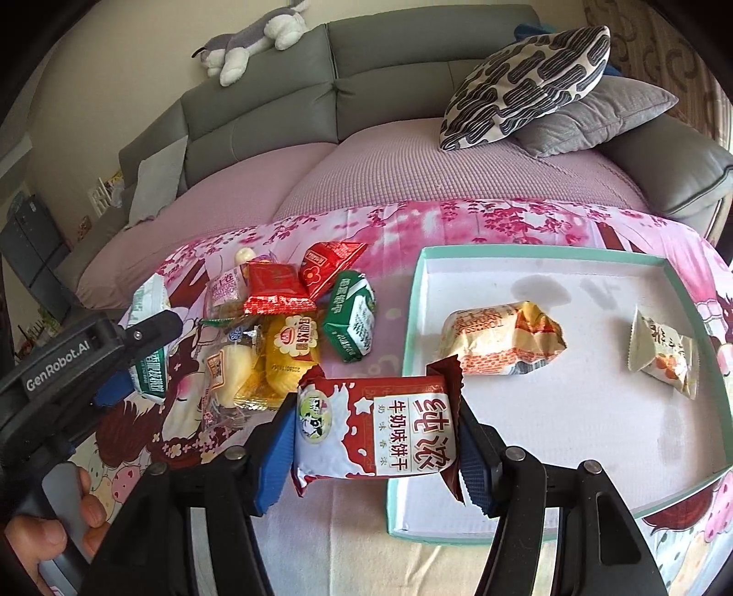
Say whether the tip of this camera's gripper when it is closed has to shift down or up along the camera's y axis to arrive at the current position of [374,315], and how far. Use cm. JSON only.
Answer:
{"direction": "up", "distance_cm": 4.4}

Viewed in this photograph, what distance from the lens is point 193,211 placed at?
2.189 feet

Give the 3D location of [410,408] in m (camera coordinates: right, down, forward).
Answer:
(0.014, 0.031, 0.101)

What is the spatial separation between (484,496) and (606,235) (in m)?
0.345

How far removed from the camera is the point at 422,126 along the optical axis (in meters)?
0.591

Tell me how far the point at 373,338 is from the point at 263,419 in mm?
115

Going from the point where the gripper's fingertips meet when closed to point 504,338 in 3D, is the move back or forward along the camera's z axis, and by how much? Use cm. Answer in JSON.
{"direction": "forward", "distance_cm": 3.4}

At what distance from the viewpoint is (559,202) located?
29.6cm

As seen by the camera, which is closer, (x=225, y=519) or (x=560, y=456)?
(x=225, y=519)

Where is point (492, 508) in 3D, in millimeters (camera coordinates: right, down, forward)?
(34, 52, 61)

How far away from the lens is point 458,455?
9.2cm

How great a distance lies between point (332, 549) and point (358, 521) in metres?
0.028

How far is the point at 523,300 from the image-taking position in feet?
0.732

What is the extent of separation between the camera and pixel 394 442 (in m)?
0.095

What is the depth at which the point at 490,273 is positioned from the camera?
0.250 meters

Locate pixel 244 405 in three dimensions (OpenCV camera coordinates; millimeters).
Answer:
(-95, 61, 189)

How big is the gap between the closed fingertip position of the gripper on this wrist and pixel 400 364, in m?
0.091

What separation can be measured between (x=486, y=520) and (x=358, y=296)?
18.5 cm

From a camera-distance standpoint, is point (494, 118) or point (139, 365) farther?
point (494, 118)

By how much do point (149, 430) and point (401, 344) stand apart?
294 millimetres

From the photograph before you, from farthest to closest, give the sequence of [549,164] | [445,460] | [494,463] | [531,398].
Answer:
1. [549,164]
2. [531,398]
3. [445,460]
4. [494,463]

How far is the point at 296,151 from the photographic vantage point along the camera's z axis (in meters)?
0.762

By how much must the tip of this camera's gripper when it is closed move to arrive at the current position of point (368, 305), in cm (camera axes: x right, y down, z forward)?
(-0.4, -5.2, 10.8)

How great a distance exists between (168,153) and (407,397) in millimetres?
1471

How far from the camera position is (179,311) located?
0.320 m

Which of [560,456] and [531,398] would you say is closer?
[560,456]

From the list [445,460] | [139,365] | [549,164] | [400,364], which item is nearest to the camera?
[445,460]
